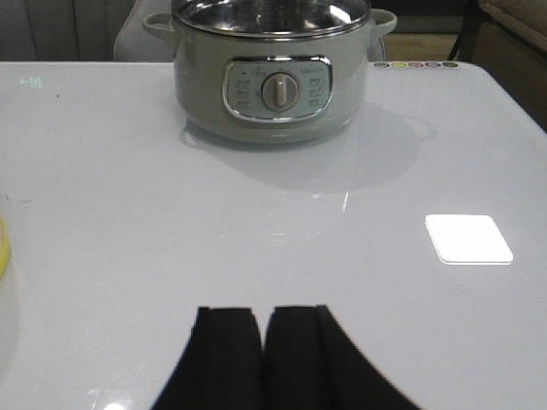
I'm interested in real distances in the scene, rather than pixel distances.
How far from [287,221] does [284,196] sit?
0.046 metres

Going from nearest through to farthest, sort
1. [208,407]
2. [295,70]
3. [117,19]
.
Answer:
1. [208,407]
2. [295,70]
3. [117,19]

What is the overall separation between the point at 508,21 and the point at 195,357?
1.649 metres

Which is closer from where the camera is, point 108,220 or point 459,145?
point 108,220

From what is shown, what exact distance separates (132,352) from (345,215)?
24.4 centimetres

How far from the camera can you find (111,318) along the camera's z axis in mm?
398

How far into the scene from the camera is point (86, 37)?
1434 millimetres

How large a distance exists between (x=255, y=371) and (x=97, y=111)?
663 mm

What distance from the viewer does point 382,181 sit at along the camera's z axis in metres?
0.566

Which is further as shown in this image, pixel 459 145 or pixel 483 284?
pixel 459 145

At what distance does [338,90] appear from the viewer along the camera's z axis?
0.582 metres

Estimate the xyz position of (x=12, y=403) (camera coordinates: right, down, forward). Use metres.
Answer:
(-0.175, 0.133, 0.338)

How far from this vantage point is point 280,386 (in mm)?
92

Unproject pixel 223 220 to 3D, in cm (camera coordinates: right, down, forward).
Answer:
(-4.9, 1.6, 49.9)

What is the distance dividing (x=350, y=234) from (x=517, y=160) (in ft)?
0.856

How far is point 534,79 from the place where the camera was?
1379 millimetres

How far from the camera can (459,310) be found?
1.362 feet

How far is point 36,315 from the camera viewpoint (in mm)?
399

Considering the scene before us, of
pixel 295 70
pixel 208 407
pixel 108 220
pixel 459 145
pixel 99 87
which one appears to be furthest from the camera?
pixel 99 87

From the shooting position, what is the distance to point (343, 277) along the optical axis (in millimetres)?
439

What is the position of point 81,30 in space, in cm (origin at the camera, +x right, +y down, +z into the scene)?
(-54.2, -49.2, 142.8)

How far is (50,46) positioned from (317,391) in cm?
160.0

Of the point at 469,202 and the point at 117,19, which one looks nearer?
the point at 469,202
